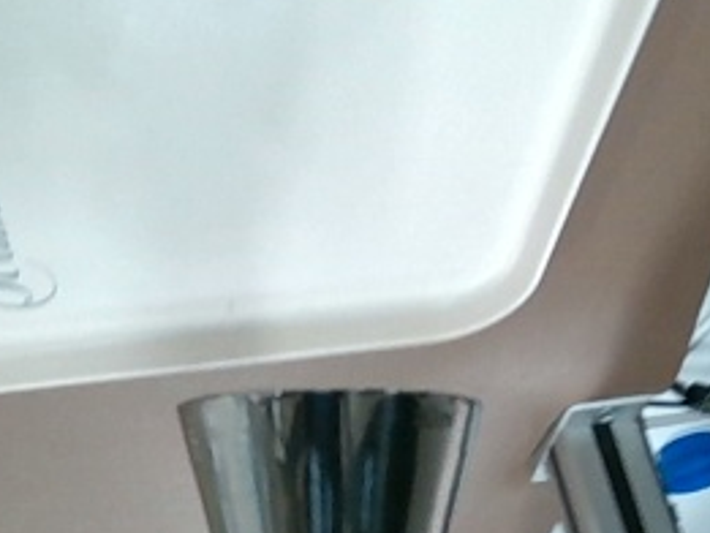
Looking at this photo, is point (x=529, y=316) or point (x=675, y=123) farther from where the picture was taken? Point (x=529, y=316).
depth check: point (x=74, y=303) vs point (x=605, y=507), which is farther Point (x=605, y=507).
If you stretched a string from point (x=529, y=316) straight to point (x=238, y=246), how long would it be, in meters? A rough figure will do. 0.13 m.
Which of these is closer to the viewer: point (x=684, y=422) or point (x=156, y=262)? Point (x=156, y=262).
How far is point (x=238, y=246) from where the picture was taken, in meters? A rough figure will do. 0.33 m.
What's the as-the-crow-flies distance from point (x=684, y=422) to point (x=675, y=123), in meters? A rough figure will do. 0.23 m.
